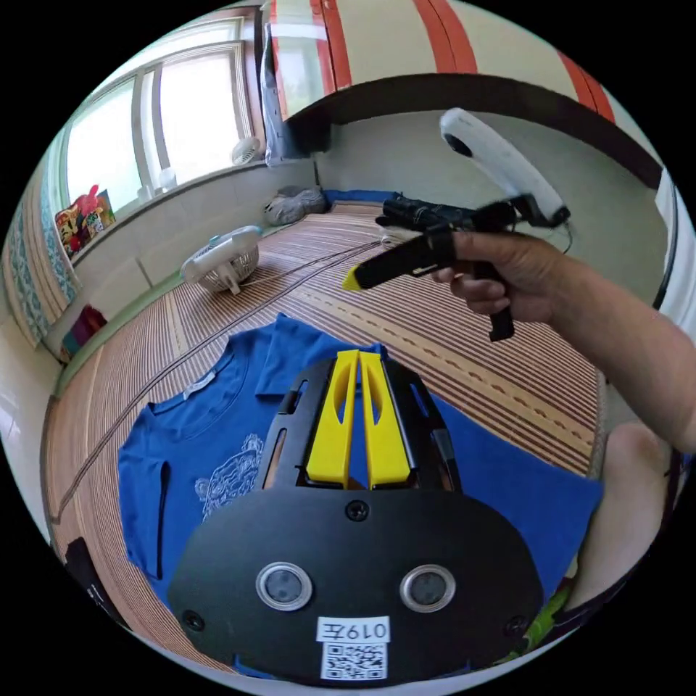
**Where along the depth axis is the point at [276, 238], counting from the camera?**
46.6 inches

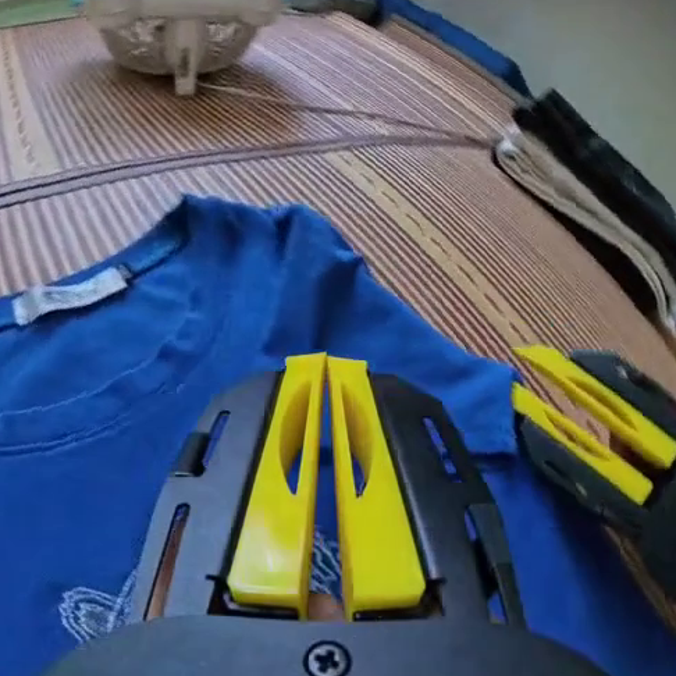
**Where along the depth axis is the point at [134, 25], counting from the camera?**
17.9 inches

